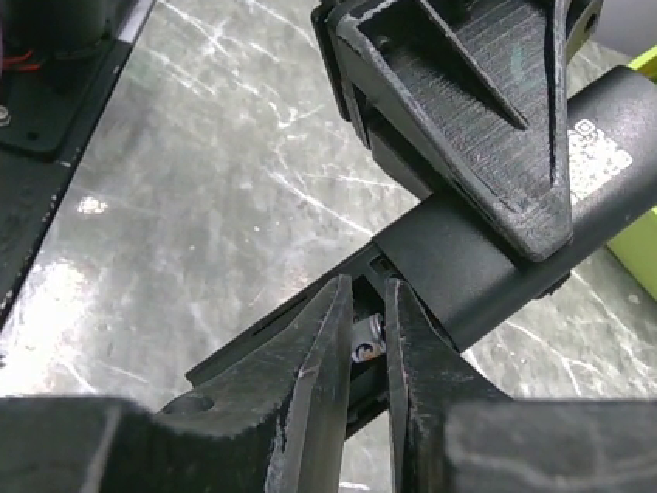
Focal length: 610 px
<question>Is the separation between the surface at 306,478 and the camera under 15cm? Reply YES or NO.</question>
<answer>YES.</answer>
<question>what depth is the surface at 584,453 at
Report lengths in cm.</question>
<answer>~3.1cm.</answer>
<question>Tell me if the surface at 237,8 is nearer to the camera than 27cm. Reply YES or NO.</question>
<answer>NO.</answer>
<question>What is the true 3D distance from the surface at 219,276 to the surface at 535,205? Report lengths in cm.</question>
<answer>~27.4cm.</answer>
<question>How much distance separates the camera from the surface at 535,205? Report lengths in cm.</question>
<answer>~14.7cm.</answer>
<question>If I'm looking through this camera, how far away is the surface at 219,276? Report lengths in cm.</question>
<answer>~39.2cm.</answer>
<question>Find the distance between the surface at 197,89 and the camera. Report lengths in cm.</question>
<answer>~45.7cm.</answer>
